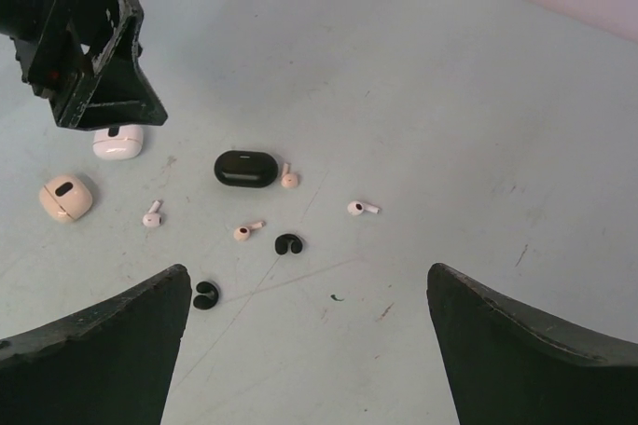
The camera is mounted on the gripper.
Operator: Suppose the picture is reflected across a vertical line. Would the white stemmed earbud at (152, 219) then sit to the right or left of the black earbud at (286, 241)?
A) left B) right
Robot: B)
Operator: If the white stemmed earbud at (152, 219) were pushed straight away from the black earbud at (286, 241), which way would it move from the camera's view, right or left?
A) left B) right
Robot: A)
